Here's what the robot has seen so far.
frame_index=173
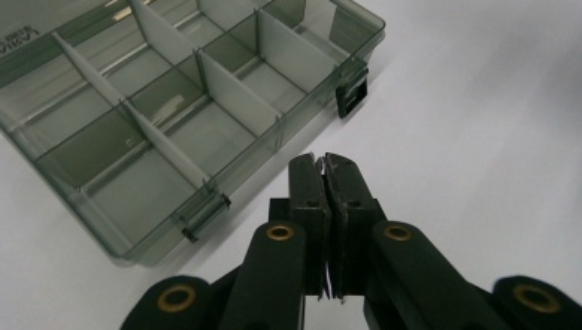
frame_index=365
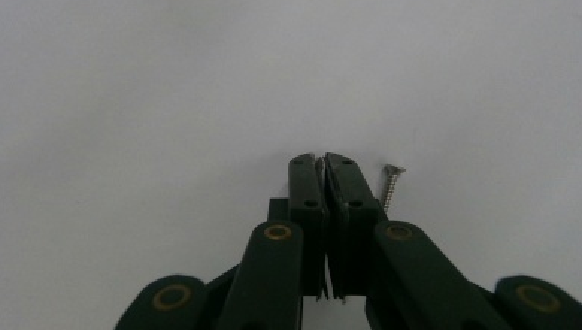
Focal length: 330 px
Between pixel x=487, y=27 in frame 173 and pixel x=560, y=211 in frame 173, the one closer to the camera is pixel x=560, y=211 in frame 173.
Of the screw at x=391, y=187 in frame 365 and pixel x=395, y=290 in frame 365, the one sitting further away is the screw at x=391, y=187 in frame 365.
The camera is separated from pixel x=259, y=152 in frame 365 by eleven centimetres.
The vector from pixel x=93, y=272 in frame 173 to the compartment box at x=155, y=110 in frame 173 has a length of nine centimetres.
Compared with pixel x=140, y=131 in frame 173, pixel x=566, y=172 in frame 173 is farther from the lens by three centimetres.
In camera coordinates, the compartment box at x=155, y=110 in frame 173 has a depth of eighteen centimetres.
